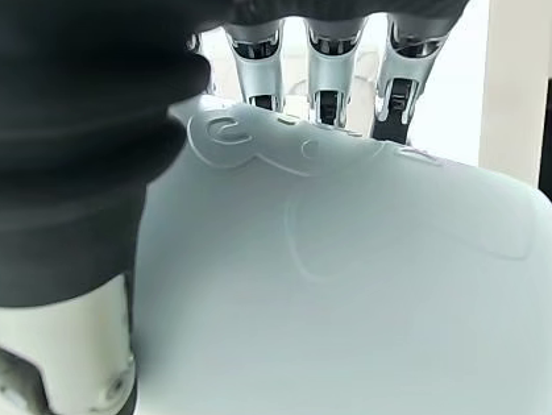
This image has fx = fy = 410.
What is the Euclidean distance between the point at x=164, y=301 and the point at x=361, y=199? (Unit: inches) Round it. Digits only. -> 2
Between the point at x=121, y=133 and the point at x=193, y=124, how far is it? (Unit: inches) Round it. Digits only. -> 2
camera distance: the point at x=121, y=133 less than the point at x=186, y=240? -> yes
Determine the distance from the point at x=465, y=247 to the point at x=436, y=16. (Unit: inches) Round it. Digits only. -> 2
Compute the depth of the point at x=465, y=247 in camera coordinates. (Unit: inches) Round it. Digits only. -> 4
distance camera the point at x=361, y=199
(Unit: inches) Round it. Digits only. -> 4
